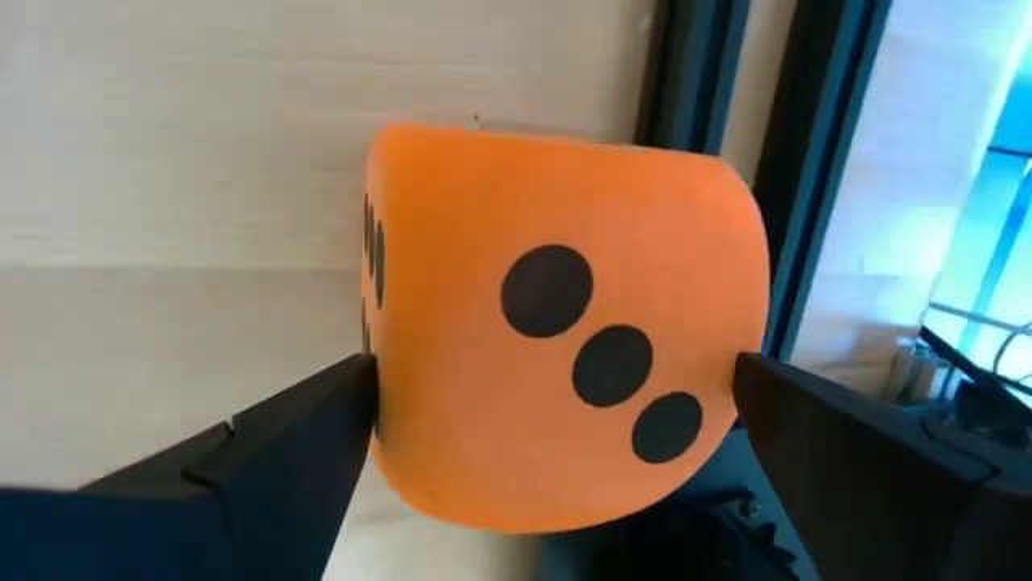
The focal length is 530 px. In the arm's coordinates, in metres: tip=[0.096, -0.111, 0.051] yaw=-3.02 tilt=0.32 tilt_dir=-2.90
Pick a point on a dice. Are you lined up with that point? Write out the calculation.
Dice: at (565, 265)
Spot straight below the gripper: (565, 379)
Gap right in the image ≈ -0.004 m
Gap up in the image ≈ 0.027 m
Image right, in the arm's axes = (cos(yaw), sin(yaw)) = (cos(-3.02), sin(-3.02)) = (-0.993, -0.121)
Image up, in the arm's axes = (-sin(yaw), cos(yaw)) = (0.121, -0.993)
Move = gap right · image right + gap up · image up = -0.004 · (-0.993, -0.121) + 0.027 · (0.121, -0.993) = (0.007, -0.026) m
Target = tip + move = (0.096, -0.111) + (0.007, -0.026) = (0.103, -0.137) m
Length of the move = √(0.007² + (-0.026)²) = 0.027 m
Lined up (within 0.02 m)? 0.027 ≥ 0.02, so no
